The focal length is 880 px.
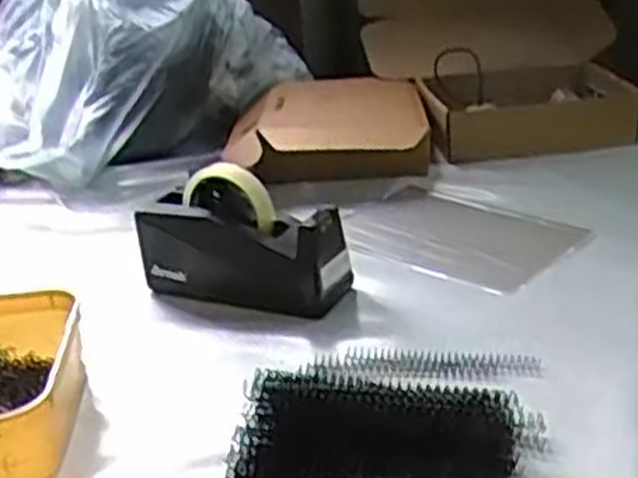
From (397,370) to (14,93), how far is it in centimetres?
85.3

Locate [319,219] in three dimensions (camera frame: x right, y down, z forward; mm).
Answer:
(0, -18, 816)

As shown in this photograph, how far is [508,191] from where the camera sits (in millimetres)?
1088

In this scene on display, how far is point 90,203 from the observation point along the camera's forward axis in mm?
1223

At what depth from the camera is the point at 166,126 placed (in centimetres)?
131.9

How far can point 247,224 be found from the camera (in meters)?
0.86

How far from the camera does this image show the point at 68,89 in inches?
45.62

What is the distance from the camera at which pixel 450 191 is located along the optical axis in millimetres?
1105

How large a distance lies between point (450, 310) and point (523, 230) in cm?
17.5

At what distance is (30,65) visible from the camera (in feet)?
4.51

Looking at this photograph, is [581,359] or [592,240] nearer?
[581,359]

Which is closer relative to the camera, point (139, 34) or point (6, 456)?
point (6, 456)

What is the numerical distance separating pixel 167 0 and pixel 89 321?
568 millimetres

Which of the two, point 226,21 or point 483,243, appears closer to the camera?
point 483,243

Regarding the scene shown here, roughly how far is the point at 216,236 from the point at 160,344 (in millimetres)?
115

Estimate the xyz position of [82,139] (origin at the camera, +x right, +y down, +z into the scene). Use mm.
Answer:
(-309, -129, 1160)

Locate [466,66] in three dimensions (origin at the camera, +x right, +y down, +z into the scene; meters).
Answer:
(0.220, -0.257, 1.309)

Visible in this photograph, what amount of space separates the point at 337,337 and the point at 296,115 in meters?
0.58

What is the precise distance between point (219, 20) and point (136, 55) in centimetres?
16.5

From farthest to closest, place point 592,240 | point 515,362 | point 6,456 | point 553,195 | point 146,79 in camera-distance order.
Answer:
point 146,79 → point 553,195 → point 592,240 → point 515,362 → point 6,456

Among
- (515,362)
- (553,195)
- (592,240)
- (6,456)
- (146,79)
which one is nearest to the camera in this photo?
(6,456)

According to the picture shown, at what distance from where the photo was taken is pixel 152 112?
130.3cm

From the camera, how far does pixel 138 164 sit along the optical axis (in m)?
1.27
